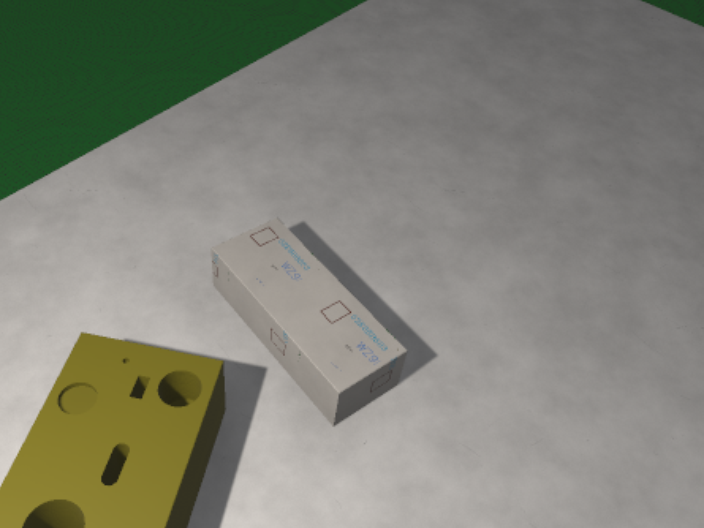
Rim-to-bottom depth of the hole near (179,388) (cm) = 4
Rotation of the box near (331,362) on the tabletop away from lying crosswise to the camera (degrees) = 51
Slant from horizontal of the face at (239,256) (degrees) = 0
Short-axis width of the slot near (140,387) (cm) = 1
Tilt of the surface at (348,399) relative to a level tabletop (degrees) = 90
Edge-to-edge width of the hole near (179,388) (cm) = 3
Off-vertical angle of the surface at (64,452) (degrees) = 90
